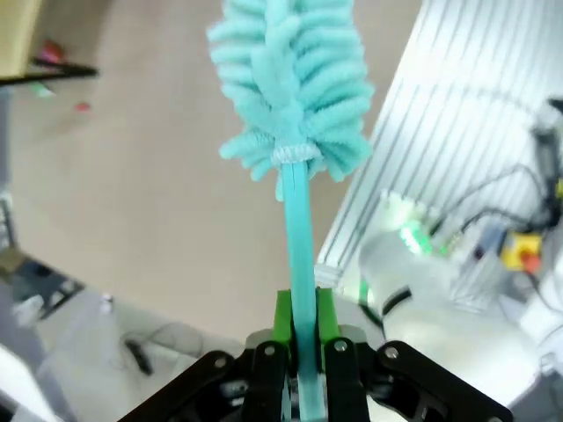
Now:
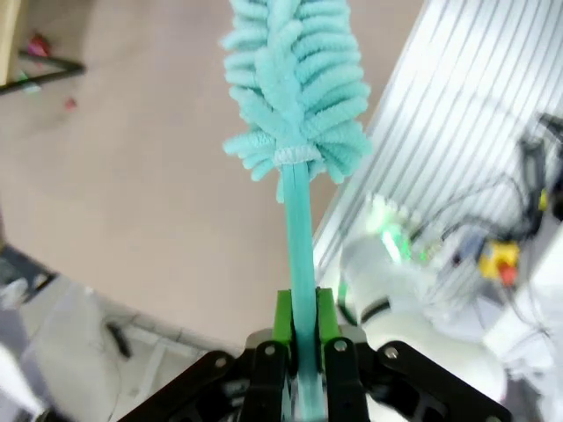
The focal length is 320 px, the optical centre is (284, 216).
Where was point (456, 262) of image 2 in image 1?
[477, 256]
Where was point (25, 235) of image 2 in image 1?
[40, 242]
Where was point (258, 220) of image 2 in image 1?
[273, 216]
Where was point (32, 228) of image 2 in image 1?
[47, 235]
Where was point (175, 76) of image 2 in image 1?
[186, 75]
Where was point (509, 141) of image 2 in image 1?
[522, 132]
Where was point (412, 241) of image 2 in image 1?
[431, 236]
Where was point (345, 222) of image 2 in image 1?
[361, 221]
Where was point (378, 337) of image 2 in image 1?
[401, 332]
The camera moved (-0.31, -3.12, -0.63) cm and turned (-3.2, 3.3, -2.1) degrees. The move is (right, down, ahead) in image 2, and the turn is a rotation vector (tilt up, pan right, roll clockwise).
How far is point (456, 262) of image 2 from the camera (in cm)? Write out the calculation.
In image 1: (477, 256)
Lens distortion: too large to triangulate
Estimated depth ~ 64.0 cm
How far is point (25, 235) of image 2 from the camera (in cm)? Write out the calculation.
In image 1: (40, 242)
Lens distortion: too large to triangulate
Estimated depth ~ 49.0 cm
